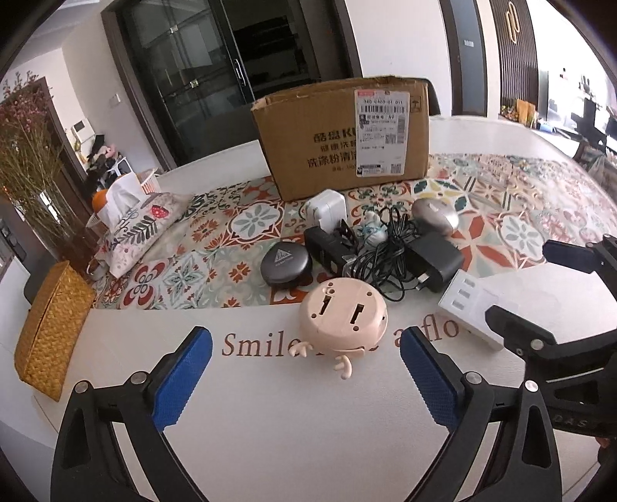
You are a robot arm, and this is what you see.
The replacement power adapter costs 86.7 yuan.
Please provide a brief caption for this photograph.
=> Assorted electronics on a tabletop
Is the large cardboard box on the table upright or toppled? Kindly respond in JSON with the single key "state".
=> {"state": "upright"}
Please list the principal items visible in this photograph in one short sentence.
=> The photograph shows a cardboard box, a round pink object, a dark rounded case, black cables and adapters, a patterned cloth, a woven basket and black gripper parts.
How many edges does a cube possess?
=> A cube possesses twelve edges.
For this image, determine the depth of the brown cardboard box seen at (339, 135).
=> I'd say 0.278 m.
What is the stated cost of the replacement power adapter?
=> 86.7 yuan
